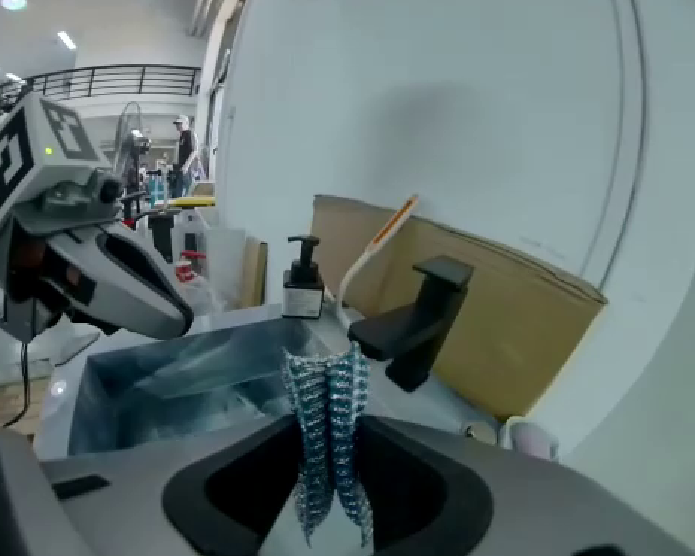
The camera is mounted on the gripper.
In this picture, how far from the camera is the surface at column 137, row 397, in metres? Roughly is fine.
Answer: That's 0.24 metres.
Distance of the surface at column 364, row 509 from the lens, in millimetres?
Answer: About 71 millimetres.
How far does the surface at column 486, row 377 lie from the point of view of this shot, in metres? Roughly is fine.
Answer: Depth: 0.27 metres.
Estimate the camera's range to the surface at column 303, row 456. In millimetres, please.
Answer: It's about 82 millimetres away.
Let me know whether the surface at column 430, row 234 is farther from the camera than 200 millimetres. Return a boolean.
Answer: True
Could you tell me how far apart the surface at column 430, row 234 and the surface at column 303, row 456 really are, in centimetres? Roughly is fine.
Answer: About 34 centimetres apart.
